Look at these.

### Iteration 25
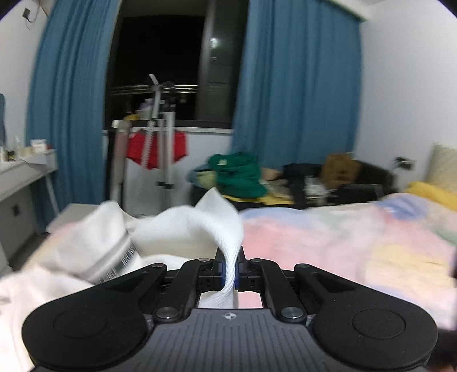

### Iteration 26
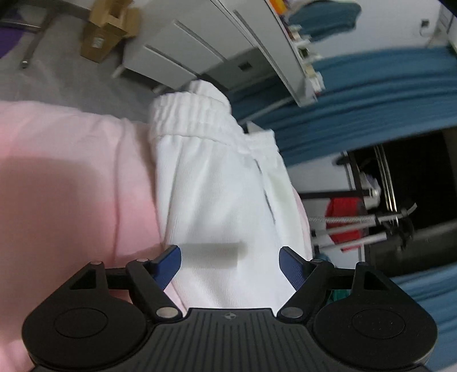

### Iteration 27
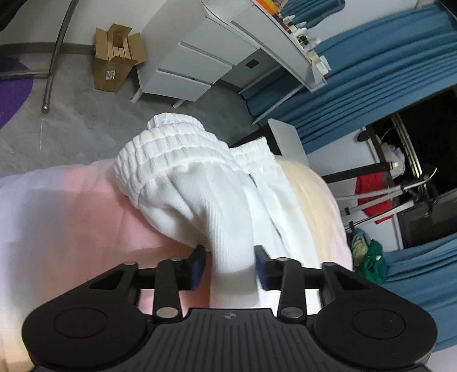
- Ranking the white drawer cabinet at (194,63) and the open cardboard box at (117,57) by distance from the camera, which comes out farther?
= white drawer cabinet
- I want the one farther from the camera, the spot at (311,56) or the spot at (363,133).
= spot at (363,133)
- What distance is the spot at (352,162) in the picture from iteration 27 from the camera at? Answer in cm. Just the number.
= 166
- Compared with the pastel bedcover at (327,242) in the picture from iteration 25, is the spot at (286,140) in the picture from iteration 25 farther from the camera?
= yes
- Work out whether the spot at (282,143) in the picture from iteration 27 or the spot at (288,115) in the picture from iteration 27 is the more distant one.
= spot at (288,115) in the picture from iteration 27
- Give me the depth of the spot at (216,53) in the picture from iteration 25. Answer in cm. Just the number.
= 168
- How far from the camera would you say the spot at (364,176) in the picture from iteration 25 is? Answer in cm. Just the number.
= 176
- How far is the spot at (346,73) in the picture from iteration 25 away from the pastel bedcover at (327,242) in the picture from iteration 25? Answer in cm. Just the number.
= 199
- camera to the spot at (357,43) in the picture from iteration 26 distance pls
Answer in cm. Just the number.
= 124
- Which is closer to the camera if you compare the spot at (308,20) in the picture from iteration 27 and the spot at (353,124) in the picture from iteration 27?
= spot at (308,20) in the picture from iteration 27
